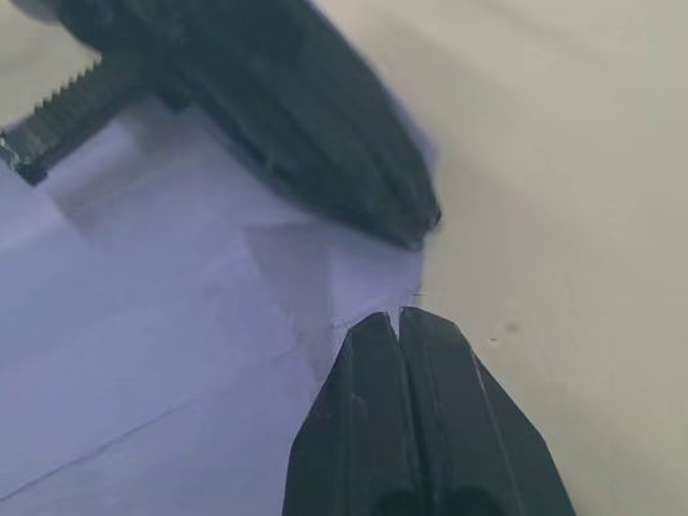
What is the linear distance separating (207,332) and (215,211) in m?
0.034

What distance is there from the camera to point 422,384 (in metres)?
0.069

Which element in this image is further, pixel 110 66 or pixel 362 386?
pixel 110 66

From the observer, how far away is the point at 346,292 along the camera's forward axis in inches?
4.73

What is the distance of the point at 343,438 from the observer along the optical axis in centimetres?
6.2

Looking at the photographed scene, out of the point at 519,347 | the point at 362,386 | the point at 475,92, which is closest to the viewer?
the point at 362,386

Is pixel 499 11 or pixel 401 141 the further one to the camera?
pixel 499 11

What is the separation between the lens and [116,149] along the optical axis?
0.472 ft

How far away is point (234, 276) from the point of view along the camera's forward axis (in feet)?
0.400

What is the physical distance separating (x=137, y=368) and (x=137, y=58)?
0.233 ft

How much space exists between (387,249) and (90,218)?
0.076 meters

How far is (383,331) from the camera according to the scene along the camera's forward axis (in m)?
0.082

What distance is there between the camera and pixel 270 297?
4.67 inches

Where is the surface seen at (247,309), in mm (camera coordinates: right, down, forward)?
(-21, 12, 117)

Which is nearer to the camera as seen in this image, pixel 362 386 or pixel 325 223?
pixel 362 386

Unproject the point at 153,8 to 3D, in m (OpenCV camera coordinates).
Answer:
(-0.040, -0.052, 0.111)

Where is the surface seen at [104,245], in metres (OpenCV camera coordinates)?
(-0.059, -0.003, 0.129)

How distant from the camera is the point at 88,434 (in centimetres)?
10.2

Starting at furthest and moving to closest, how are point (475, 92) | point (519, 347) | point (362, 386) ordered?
point (475, 92) → point (519, 347) → point (362, 386)

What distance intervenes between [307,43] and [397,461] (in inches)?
3.65

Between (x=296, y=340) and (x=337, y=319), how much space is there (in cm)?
1.0

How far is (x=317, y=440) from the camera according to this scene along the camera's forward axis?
6.5 centimetres
